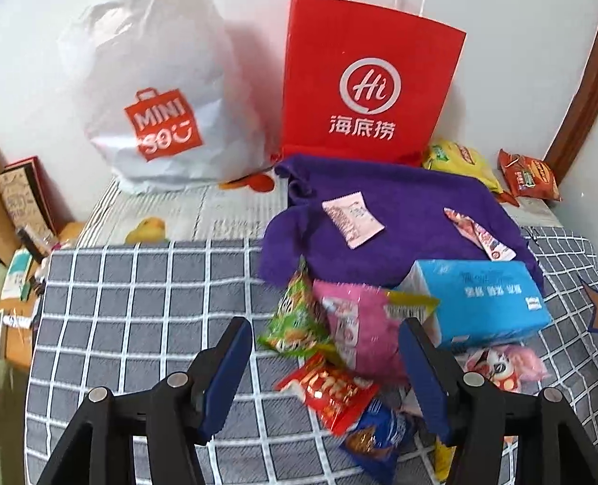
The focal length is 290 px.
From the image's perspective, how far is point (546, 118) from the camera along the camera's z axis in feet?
1.475

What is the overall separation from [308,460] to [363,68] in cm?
42.5

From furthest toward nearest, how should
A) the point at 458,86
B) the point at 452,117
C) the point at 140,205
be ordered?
the point at 452,117, the point at 458,86, the point at 140,205

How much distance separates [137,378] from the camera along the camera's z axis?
0.208m

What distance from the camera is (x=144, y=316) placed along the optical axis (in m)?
0.251

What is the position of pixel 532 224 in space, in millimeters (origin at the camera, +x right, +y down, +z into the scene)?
(441, -37, 419)

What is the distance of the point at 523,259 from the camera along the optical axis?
305 millimetres

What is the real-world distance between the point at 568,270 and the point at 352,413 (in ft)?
1.475

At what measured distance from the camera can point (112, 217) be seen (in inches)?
13.65

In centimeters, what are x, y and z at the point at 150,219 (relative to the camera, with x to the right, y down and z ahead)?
(-19.7, -3.1, 34.7)

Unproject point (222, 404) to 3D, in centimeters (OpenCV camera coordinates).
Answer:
(-2.4, 4.8, 7.5)

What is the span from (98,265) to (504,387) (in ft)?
1.380

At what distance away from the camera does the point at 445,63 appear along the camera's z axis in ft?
0.978

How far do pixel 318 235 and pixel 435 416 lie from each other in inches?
11.23

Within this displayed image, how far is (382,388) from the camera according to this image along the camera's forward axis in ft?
0.730

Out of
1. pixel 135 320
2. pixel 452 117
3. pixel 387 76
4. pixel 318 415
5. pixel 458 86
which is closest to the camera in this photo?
pixel 318 415

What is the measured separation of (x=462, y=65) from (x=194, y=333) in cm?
58.1

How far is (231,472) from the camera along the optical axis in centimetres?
16.1

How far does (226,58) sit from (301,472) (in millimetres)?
418

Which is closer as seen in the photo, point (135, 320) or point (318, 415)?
point (318, 415)

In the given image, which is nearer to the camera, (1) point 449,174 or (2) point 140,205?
(2) point 140,205

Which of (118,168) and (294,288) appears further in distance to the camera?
(118,168)

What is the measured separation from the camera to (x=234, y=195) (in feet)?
1.283
